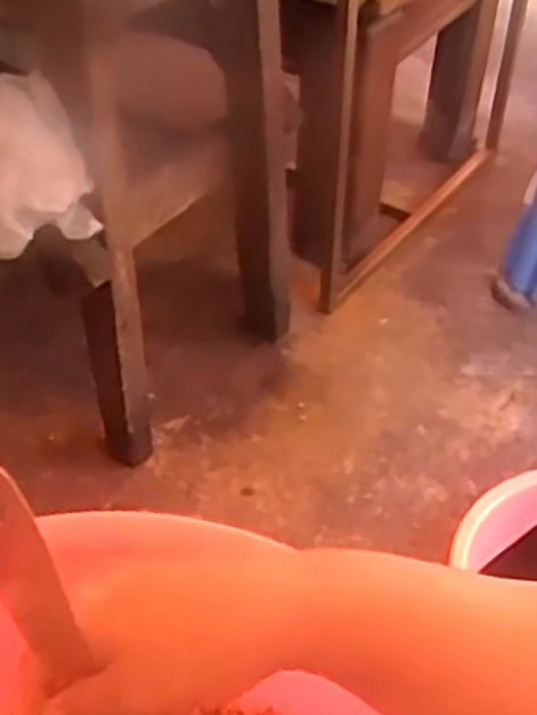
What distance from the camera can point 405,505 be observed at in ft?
3.499

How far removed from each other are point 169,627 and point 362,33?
106.2cm

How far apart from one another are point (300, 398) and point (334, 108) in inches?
16.83

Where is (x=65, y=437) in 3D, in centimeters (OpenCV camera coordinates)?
(-26.3, 10.5, 116.2)

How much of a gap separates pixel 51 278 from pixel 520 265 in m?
0.715

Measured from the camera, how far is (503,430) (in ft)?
3.851

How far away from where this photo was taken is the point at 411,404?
3.913 feet

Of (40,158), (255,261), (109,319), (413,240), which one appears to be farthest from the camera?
(413,240)

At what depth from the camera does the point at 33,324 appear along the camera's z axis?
1390mm

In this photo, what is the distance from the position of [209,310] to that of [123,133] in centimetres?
30.9

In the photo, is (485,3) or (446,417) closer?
(446,417)

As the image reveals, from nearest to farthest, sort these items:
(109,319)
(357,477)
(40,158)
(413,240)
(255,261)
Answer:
(40,158)
(109,319)
(357,477)
(255,261)
(413,240)

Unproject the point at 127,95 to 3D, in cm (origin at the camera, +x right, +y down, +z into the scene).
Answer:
(-15.9, -29.4, 104.7)

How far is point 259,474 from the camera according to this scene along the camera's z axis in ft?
3.630

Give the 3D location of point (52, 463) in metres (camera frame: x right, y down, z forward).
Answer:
(-0.270, 0.133, 1.119)

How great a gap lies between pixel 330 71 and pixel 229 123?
8.45 inches

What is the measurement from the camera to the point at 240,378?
4.032 ft

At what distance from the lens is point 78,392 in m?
1.351

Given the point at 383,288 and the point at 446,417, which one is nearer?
the point at 446,417

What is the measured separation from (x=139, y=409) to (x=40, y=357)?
402 millimetres

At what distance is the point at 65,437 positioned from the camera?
3.812ft

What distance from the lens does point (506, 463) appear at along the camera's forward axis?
1135 mm

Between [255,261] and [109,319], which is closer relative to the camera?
[109,319]
